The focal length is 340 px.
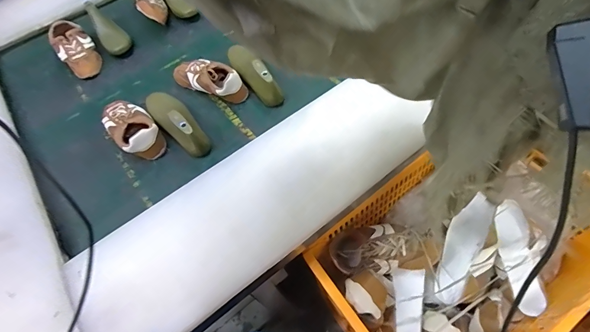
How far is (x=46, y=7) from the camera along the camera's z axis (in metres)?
1.141

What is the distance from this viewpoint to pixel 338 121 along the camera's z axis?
0.718 metres

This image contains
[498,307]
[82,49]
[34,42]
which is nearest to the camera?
[498,307]

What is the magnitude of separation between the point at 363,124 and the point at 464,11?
378 mm

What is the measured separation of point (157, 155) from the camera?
2.619 feet

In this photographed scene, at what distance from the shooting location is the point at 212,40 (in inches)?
39.47

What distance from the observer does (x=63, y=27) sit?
1006 millimetres

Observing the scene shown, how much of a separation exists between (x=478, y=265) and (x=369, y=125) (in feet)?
1.198

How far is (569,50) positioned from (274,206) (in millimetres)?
524

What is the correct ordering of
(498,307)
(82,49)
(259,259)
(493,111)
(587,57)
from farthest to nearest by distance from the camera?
(82,49) → (498,307) → (259,259) → (493,111) → (587,57)

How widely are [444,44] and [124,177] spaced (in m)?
0.699

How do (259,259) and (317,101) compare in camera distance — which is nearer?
(259,259)

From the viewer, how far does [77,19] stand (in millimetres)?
1107

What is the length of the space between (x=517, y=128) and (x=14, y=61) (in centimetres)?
132.1

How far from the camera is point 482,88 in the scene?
0.432 metres

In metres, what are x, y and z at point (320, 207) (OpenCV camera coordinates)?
(0.049, 0.079, 0.638)

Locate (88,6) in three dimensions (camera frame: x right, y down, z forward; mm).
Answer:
(-574, -449, 1007)

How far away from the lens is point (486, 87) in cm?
42.4

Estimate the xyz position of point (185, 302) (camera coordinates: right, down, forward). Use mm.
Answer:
(-178, 225, 583)

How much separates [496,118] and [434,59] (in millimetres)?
112

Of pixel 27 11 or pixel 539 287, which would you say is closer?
pixel 539 287

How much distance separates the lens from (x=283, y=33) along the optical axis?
0.393 m

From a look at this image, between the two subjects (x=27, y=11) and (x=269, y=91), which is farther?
(x=27, y=11)
